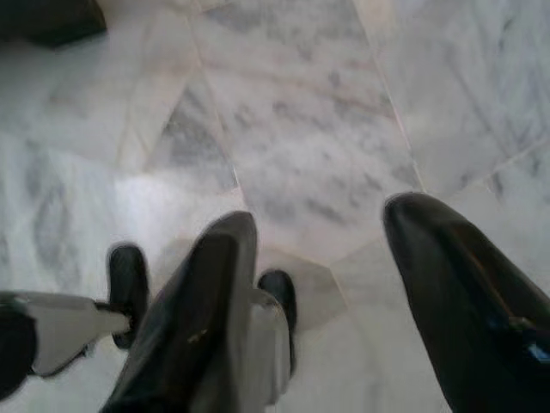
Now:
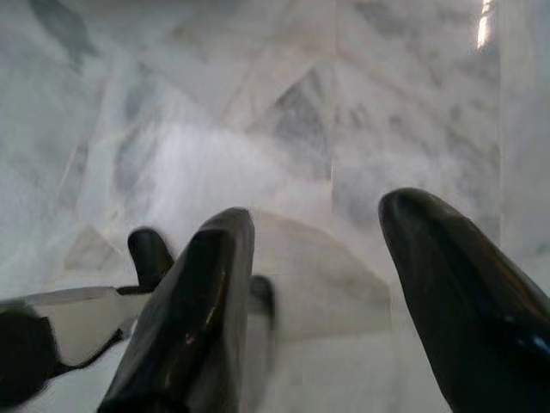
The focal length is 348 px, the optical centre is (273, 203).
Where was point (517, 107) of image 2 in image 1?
[391, 52]
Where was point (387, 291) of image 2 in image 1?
[328, 273]
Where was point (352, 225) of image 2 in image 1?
[274, 222]
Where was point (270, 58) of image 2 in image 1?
[143, 92]
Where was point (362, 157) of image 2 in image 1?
[260, 153]
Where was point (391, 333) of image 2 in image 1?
[347, 313]
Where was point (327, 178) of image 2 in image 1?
[235, 185]
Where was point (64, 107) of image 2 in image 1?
out of view
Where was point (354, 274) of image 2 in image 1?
[291, 268]
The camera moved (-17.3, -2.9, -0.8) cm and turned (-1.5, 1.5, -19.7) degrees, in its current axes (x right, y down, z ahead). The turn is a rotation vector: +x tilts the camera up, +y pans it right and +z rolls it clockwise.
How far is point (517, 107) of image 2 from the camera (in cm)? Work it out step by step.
In image 1: (391, 52)
Lens distortion: small
Without the rotation = (391, 52) rotated by (1.5, -1.5, 19.7) degrees = (428, 90)
Shift in x = 428 - 517 = -89 px
Pixels from centre = 428 - 273 = 155 px
Depth = (focal length * move right - pixels from centre * move ahead) / shift = (348 * (-17.3) - 155 * (-0.8)) / (-89) = (-6020.4 - (-124)) / (-89) = -5896.4 / (-89) = 66.3 cm
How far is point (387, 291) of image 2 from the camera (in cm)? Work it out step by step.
In image 1: (328, 273)
Lens distortion: small
Without the rotation = (328, 273) rotated by (1.5, -1.5, 19.7) degrees = (294, 276)
Shift in x = 294 - 387 = -93 px
Pixels from centre = 294 - 273 = 21 px
Depth = (focal length * move right - pixels from centre * move ahead) / shift = (348 * (-17.3) - 21 * (-0.8)) / (-93) = (-6020.4 - (-16.8)) / (-93) = -6003.6 / (-93) = 64.6 cm
